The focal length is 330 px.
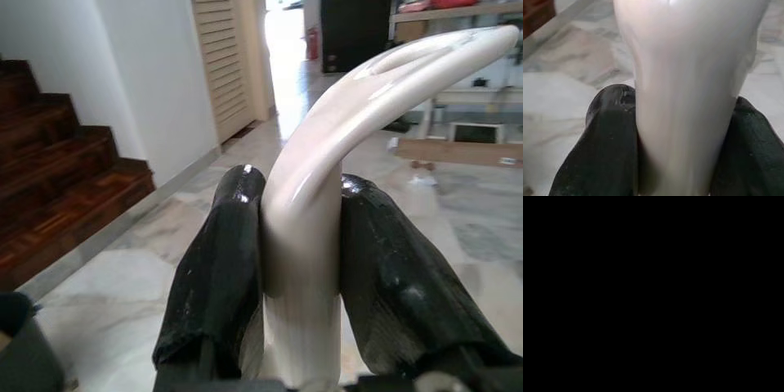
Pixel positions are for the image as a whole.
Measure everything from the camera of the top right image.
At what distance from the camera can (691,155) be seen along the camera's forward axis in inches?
2.81

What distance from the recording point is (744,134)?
2.80 inches

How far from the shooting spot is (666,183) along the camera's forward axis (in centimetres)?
7.8

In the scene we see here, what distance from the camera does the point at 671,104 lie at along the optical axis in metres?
0.063

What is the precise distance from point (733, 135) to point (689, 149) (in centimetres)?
1.1

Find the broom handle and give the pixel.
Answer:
(699,47)

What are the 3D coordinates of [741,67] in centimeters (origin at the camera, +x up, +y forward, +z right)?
(0.6, 6.1, 1.6)

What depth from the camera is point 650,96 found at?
0.213 feet

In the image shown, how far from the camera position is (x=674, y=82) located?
6.0cm

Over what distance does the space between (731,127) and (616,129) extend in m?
0.026

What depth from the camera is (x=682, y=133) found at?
0.067m

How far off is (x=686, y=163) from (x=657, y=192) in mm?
14

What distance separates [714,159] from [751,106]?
0.051ft

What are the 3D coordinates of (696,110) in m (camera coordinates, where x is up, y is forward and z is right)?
(-0.002, 0.063, 0.008)

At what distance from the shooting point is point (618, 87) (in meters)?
0.089
